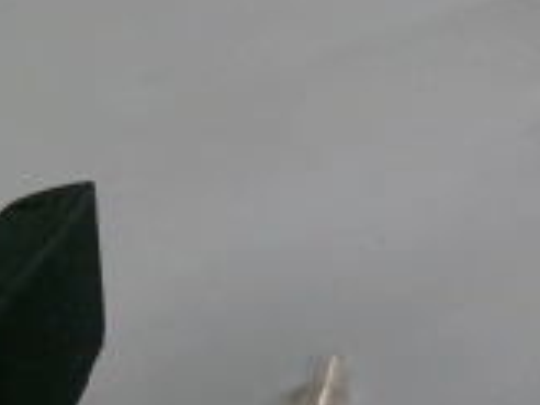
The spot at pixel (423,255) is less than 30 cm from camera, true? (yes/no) Yes.
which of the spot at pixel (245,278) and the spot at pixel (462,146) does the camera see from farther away spot at pixel (462,146)
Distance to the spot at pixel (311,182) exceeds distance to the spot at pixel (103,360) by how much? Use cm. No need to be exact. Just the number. 4
